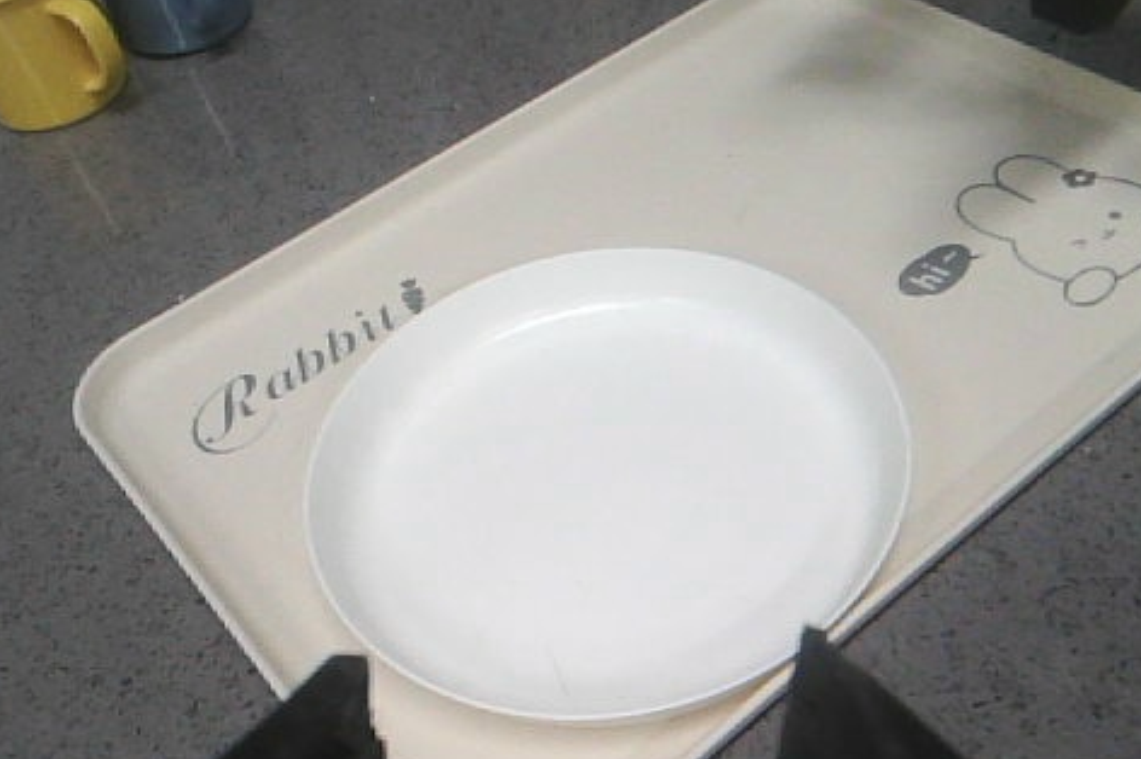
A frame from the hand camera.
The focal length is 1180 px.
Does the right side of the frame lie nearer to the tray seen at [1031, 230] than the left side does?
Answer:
yes
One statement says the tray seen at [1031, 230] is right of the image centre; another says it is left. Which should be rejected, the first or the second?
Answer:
the second
